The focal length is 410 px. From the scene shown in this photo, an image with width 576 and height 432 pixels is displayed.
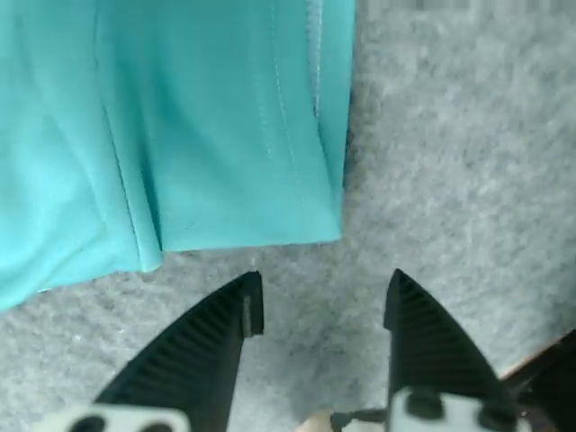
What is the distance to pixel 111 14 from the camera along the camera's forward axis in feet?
0.394

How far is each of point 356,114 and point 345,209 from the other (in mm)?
35

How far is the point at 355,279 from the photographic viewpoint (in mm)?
167

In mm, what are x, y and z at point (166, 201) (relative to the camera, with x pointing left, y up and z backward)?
(42, 6, -143)

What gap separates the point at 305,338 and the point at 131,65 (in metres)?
0.127

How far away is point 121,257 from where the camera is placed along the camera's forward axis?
0.464 ft

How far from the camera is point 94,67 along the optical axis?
124 mm

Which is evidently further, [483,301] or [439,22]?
[483,301]

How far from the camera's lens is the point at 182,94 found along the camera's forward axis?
13.2 cm

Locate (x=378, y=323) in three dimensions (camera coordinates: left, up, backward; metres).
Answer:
(-0.040, -0.046, -0.177)

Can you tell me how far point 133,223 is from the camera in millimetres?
138

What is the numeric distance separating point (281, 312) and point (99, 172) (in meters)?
0.090

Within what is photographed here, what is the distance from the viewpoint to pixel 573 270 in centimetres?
16.6

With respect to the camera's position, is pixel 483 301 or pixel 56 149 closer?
pixel 56 149

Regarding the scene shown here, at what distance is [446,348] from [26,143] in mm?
137

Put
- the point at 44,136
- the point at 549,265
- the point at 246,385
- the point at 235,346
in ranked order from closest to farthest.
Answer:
the point at 235,346 < the point at 44,136 < the point at 549,265 < the point at 246,385

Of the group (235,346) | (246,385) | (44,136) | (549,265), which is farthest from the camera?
(246,385)

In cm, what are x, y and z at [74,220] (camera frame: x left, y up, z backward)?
(7.0, -0.1, -13.5)

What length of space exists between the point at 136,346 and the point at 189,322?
91mm

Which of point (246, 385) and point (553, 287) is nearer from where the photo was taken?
point (553, 287)

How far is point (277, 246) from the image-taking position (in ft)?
0.525

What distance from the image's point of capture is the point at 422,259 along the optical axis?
16.3 centimetres

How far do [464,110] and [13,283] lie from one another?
163 millimetres
